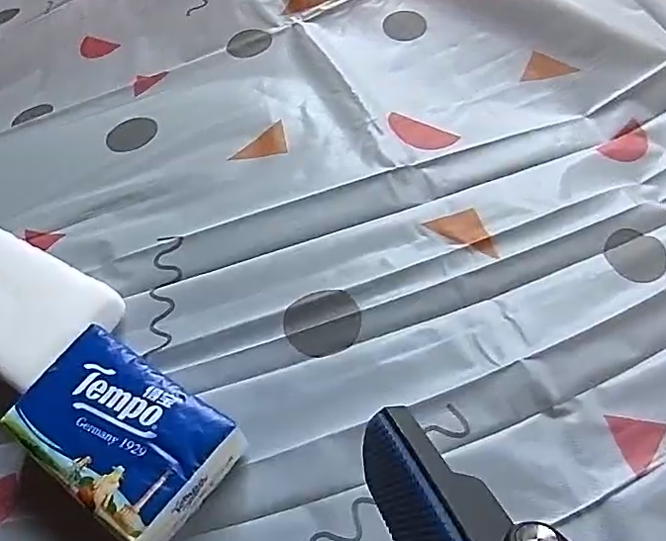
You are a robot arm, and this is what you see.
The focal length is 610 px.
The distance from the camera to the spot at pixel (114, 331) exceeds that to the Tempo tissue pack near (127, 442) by two inches.
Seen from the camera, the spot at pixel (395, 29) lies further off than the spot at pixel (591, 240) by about four inches.
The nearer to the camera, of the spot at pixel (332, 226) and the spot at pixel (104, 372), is the spot at pixel (104, 372).
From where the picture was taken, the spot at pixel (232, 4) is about fifteen inches away.
